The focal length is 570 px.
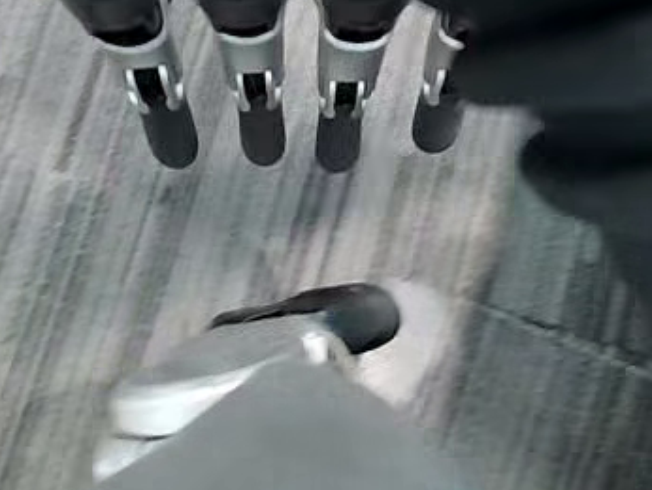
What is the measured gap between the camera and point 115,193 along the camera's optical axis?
21.86 inches

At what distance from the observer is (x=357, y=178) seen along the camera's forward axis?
1.840 ft

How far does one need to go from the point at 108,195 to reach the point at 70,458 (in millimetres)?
253

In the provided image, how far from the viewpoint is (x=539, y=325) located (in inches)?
22.00

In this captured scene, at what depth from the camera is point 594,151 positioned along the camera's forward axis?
0.08 m

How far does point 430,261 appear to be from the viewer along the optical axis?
56.0 cm

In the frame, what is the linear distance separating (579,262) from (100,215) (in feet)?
1.53

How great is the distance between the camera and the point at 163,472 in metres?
0.17

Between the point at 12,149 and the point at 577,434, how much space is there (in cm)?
60.2

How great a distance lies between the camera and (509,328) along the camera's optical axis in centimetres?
55.7

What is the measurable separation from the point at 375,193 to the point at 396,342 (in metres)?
0.14

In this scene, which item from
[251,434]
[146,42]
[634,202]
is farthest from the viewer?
[251,434]

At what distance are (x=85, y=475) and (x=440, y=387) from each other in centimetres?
34.3

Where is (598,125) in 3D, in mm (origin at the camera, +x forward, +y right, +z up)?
(71, 33, 15)

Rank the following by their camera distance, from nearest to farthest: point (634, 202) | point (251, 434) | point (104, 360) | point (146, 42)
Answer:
point (634, 202)
point (146, 42)
point (251, 434)
point (104, 360)

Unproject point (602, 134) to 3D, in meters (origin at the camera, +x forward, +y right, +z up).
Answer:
(0.073, 0.034, 0.014)

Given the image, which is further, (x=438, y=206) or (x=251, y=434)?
(x=438, y=206)

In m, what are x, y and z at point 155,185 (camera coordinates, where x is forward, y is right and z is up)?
(0.558, -0.171, 0.060)

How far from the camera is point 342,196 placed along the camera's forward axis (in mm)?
560

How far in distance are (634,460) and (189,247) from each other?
0.46m

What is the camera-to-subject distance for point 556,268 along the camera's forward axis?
565mm

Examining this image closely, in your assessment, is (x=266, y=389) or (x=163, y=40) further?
(x=266, y=389)

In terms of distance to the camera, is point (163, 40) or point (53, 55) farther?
point (53, 55)
